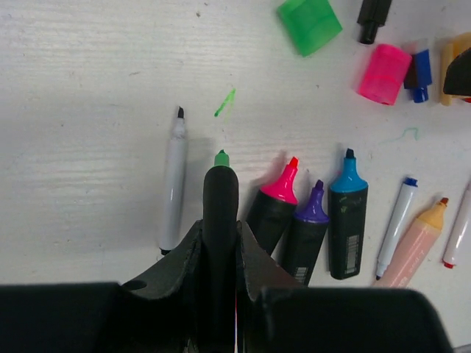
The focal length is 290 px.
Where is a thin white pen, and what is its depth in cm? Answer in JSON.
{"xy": [175, 161], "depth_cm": 16.6}
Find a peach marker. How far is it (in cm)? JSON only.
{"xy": [417, 242], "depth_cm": 22.4}
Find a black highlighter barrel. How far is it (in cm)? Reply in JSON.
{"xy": [216, 298], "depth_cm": 10.1}
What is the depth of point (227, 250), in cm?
11.3
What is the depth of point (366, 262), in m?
0.23
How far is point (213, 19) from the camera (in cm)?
15.2
